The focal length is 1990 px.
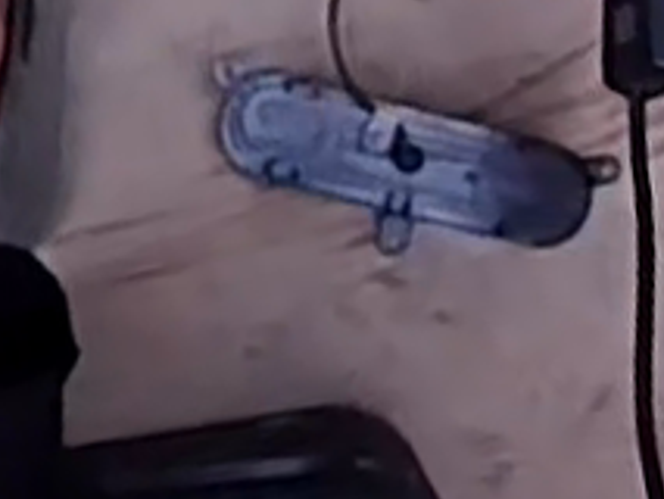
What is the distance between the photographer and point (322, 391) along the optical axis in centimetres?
84.9

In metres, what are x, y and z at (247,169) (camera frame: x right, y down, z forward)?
(-0.034, -0.032, 0.800)

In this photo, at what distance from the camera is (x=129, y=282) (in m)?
0.837

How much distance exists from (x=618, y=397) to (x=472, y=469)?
72 mm

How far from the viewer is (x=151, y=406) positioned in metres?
0.838

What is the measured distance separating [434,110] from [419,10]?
44 mm

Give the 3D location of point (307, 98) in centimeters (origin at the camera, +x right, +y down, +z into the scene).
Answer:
(-1.0, -6.1, 80.0)

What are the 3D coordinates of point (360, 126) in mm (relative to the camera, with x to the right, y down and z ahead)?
(11, -49, 800)

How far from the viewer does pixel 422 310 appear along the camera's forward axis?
0.840 meters

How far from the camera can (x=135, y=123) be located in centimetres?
83.2

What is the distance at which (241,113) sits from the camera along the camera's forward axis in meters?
0.796

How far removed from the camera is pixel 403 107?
804mm

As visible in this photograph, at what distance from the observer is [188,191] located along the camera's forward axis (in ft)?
2.752

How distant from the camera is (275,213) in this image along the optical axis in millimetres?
841

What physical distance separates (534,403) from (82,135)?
21.9cm

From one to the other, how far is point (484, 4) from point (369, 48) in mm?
53

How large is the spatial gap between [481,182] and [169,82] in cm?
13.7
